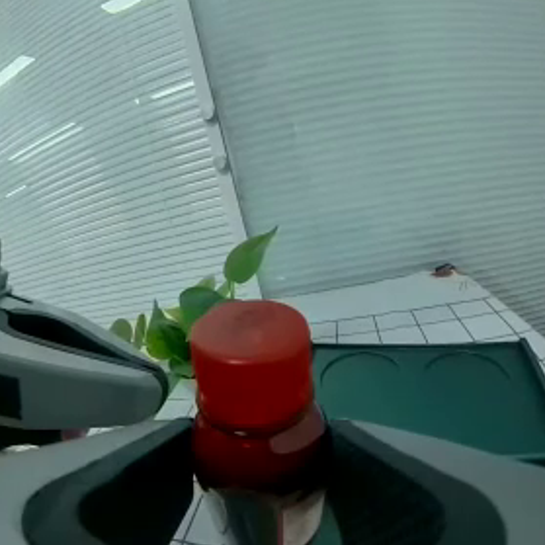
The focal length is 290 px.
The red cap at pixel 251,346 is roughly 3 centimeters across.
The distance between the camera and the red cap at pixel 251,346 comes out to 8 centimeters.
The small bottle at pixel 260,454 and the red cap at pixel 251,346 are 4 centimeters apart.
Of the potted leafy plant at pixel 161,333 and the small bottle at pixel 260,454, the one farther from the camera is the potted leafy plant.
